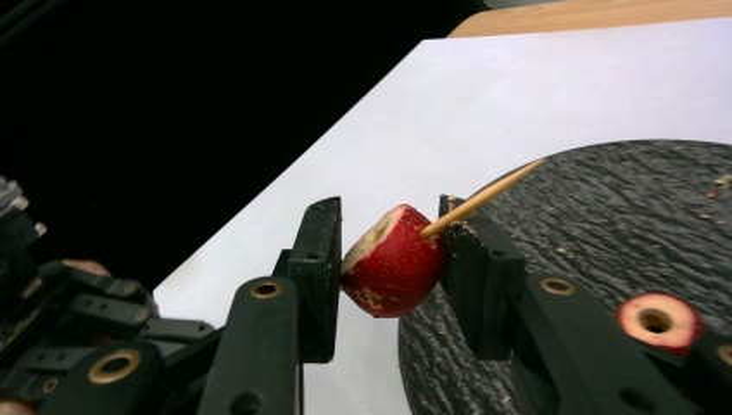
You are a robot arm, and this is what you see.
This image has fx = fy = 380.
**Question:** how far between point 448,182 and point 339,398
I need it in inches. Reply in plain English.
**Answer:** Straight line: 7.3in.

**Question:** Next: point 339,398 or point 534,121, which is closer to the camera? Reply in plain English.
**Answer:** Pretty sure it's point 339,398.

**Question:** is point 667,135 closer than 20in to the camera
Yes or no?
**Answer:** yes

